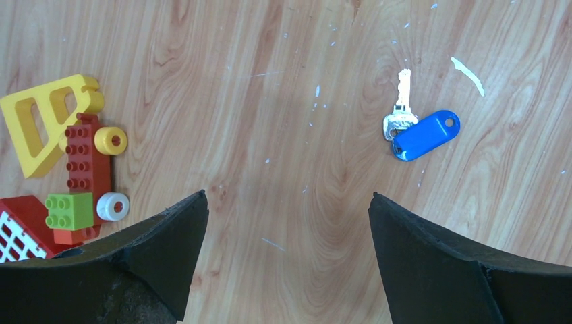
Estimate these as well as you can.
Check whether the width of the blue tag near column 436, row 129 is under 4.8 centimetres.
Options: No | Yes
Yes
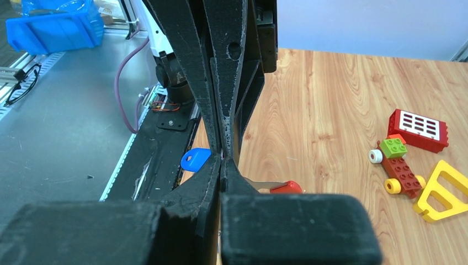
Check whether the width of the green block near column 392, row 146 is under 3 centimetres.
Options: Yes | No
No
